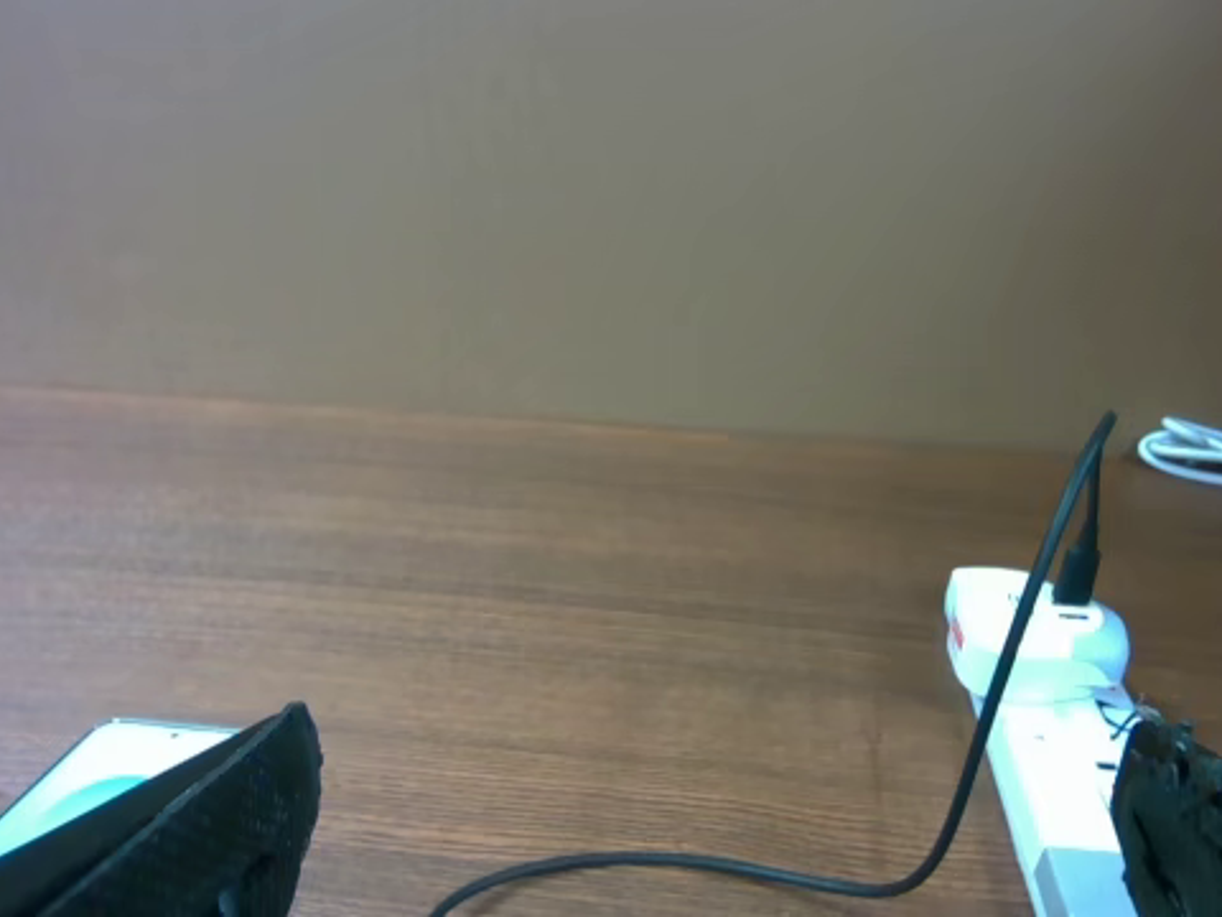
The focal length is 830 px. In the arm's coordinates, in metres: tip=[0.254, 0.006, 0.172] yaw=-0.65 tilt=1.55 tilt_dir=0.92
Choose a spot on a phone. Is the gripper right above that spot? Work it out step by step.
Phone: pixel (131, 750)
Where the gripper would land: below the image
Gap right in the image: about -0.218 m
Gap up in the image: about 0.162 m
Image right, in the arm's axes = (cos(yaw), sin(yaw)) = (cos(-0.65), sin(-0.65)) = (0.796, -0.605)
Image up, in the arm's axes = (-sin(yaw), cos(yaw)) = (0.605, 0.796)
Move = gap right * image right + gap up * image up = -0.218 * (0.796, -0.605) + 0.162 * (0.605, 0.796) = (-0.076, 0.261) m
Goal = tip + move = (0.254, 0.006) + (-0.076, 0.261) = (0.178, 0.267) m
Length of the move = sqrt((-0.076)^2 + 0.261^2) = 0.272 m
Lined up (within 0.02 m)? 0.272 >= 0.02, so no
